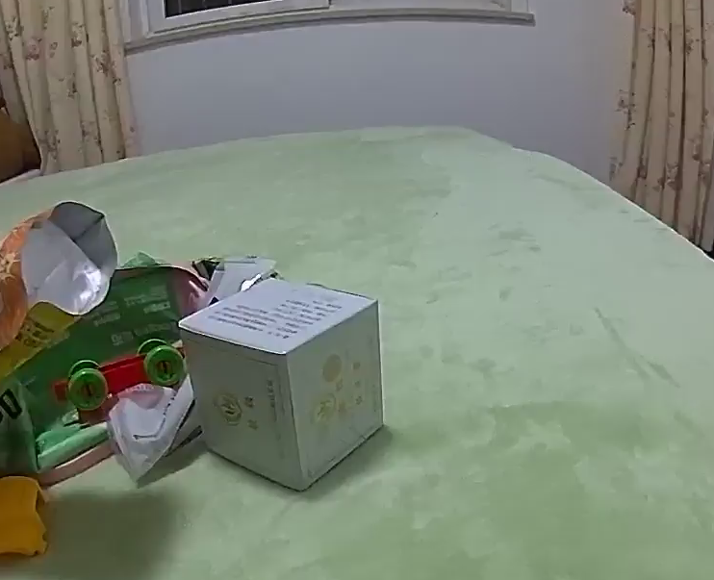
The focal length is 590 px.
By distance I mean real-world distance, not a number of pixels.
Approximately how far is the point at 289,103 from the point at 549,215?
1.756 meters

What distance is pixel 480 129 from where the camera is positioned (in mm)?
2193

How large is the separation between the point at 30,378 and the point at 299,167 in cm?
82.1

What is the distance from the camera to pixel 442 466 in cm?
22.9

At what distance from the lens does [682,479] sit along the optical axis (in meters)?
0.210

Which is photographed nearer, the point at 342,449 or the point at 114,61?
the point at 342,449

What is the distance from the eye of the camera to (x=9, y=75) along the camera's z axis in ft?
6.766

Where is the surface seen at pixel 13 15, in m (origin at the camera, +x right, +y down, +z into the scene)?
(-1.354, -1.233, 1.964)

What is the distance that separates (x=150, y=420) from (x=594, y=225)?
50.8 cm

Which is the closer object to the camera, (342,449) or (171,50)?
(342,449)

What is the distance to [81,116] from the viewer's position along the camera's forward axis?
6.911 ft

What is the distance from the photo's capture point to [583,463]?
0.736 ft

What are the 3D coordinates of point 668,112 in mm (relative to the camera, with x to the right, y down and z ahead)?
(1148, -750, 1982)

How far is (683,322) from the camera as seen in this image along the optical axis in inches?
14.20

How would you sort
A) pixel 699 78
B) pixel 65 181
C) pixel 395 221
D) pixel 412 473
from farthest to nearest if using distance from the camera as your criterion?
pixel 699 78 > pixel 65 181 > pixel 395 221 > pixel 412 473

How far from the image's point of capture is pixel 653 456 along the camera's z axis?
225 millimetres

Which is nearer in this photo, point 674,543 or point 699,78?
point 674,543

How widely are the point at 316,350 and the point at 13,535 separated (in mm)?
139

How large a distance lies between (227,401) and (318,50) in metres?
2.157

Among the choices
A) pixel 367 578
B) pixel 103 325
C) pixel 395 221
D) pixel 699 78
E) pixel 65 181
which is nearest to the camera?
pixel 367 578

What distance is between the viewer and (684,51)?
1883 mm

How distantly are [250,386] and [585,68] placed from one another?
2262mm

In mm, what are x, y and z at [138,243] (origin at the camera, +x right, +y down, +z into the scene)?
(-244, -62, 641)
